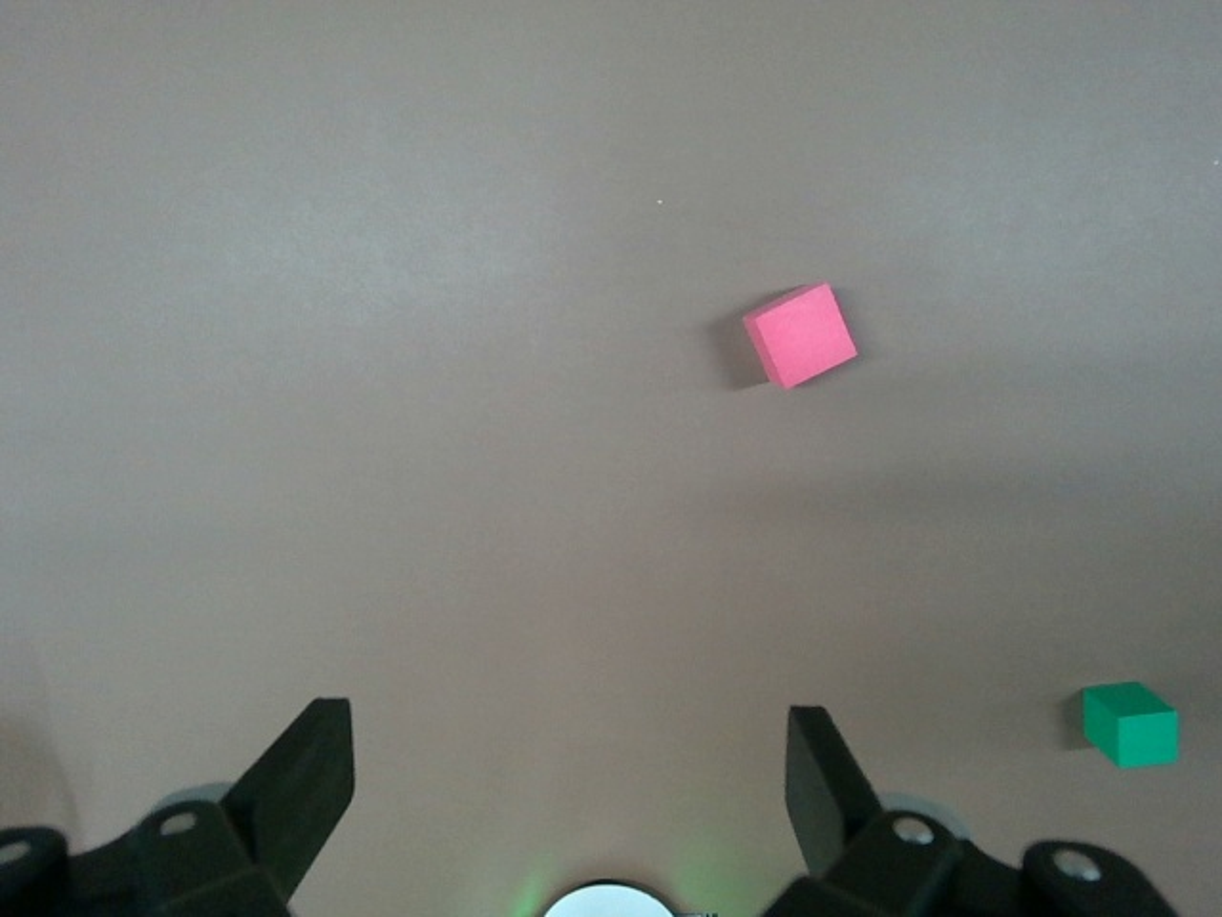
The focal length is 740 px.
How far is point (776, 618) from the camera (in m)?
0.661
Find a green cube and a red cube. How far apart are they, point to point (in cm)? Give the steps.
Green cube: at (1131, 725), depth ≈ 62.5 cm
Red cube: at (800, 333), depth ≈ 54.8 cm
Difference across the image ≈ 43.9 cm
Depth difference = 62.5 - 54.8 = 7.7 cm
Straight-line distance = √(difference across the image² + depth difference²) = √(43.9² + 7.7²) = 44.6 cm
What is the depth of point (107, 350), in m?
0.622
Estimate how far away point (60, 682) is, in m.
0.692
